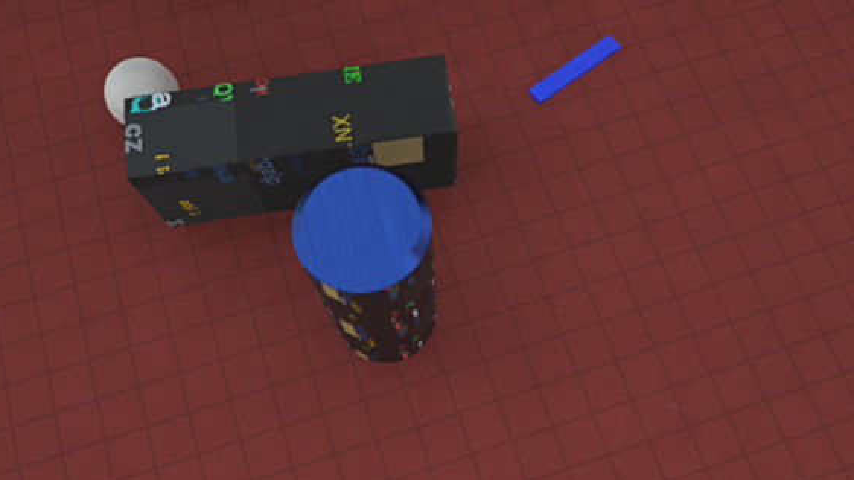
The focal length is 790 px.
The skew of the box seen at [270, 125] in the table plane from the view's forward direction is 85°.
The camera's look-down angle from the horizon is 69°.
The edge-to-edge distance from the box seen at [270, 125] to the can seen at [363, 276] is 0.042 metres.
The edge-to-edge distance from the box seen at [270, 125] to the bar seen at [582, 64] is 0.052 metres.
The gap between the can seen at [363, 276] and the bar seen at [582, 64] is 0.128 metres.
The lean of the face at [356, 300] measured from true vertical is 0°.
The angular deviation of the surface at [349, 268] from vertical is 89°.
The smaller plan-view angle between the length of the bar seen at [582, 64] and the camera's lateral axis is 37°.
